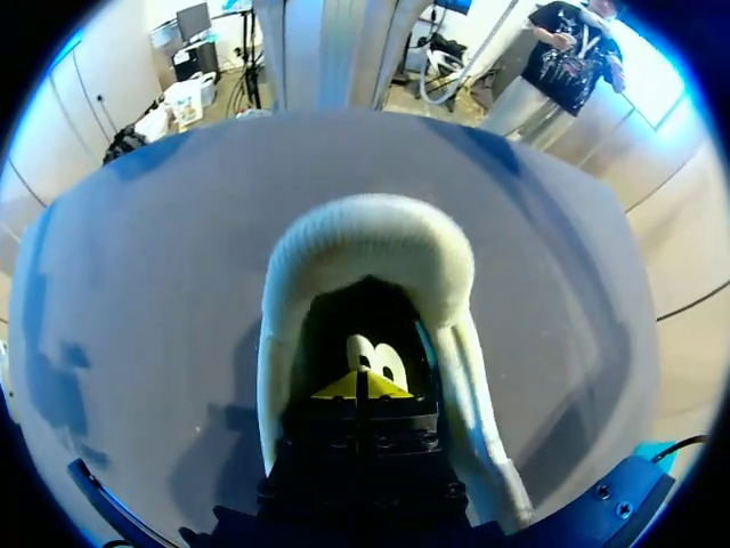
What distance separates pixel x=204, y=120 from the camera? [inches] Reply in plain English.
The range from the camera to pixel x=204, y=120 is 49in.

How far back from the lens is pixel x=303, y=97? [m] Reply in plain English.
From the viewpoint of this photo, pixel x=303, y=97 is 0.45m away.

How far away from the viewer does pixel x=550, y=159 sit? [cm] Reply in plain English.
Looking through the camera, pixel x=550, y=159 is about 30cm away.

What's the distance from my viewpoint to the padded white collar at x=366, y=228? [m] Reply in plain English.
The padded white collar at x=366, y=228 has a depth from the camera of 0.04m.

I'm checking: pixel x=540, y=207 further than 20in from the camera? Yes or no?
No

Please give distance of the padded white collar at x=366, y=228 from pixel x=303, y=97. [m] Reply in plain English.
A straight line from the padded white collar at x=366, y=228 to pixel x=303, y=97 would be 0.62m long.

